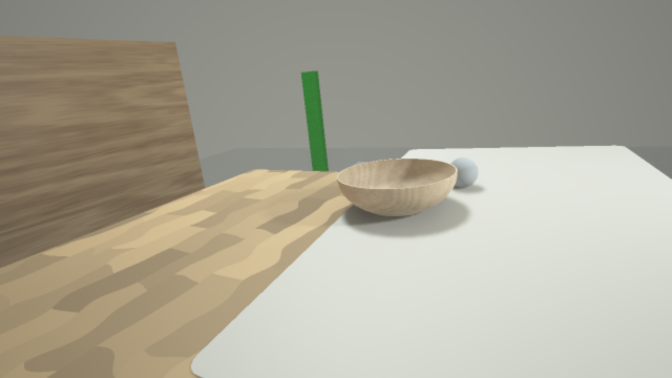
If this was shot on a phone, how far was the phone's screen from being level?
Approx. 74 degrees
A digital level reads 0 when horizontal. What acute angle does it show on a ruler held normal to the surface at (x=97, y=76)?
Approx. 0 degrees
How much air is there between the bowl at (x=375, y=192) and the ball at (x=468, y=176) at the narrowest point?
Approx. 0.9 in
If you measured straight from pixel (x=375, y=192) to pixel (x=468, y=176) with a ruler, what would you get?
Approx. 6.4 in
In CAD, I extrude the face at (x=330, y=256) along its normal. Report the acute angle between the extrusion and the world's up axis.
Approx. 0 degrees
